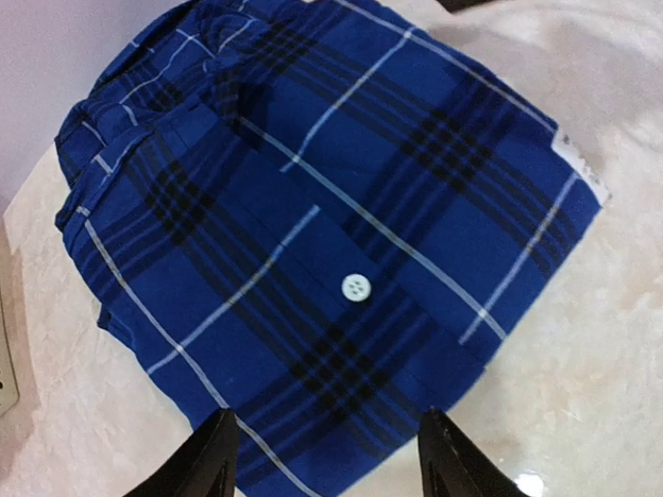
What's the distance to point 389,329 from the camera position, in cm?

16.1 centimetres

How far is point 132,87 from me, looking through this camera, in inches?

10.9 inches

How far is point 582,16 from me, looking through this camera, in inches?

8.6 inches

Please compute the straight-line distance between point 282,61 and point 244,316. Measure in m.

0.154 metres

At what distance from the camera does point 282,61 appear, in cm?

20.3 centimetres

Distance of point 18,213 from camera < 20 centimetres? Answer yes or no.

No

